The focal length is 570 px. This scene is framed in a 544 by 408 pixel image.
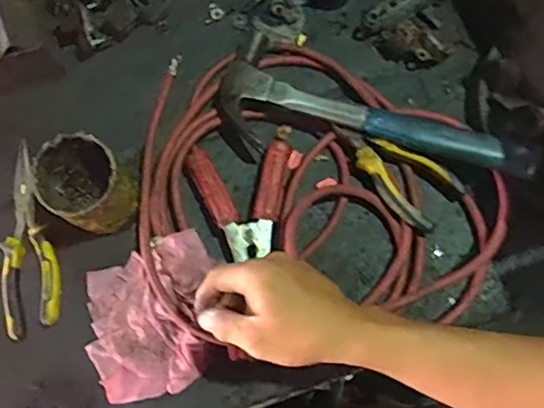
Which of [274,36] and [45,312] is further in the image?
[274,36]

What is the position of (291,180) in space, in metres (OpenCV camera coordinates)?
(0.021, -0.026, 0.614)

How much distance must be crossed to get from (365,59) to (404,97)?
64mm

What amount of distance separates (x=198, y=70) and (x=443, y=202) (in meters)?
0.316

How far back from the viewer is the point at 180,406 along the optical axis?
580 millimetres

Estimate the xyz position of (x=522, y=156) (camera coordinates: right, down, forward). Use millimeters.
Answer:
(253, -48, 574)

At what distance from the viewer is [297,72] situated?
66.1cm

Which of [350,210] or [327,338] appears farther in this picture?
[350,210]

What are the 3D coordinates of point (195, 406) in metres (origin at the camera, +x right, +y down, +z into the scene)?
(-0.078, 0.206, 0.580)

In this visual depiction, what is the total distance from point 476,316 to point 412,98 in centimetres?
25.5

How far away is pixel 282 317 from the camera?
0.417 meters

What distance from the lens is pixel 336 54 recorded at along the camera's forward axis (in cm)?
67.9

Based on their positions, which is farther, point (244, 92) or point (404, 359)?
point (244, 92)

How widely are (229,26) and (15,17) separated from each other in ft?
0.757

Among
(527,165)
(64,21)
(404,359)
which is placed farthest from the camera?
(64,21)

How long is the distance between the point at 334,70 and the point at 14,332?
0.442m

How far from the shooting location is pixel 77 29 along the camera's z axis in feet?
2.104

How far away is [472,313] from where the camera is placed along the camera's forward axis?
59.1cm

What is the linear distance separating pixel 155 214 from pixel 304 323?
0.793 feet

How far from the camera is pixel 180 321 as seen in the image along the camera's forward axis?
0.573 m

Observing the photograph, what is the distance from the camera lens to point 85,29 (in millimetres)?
641

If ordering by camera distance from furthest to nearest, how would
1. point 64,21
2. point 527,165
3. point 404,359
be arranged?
point 64,21 > point 527,165 > point 404,359

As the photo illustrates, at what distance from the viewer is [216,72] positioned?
0.633 meters
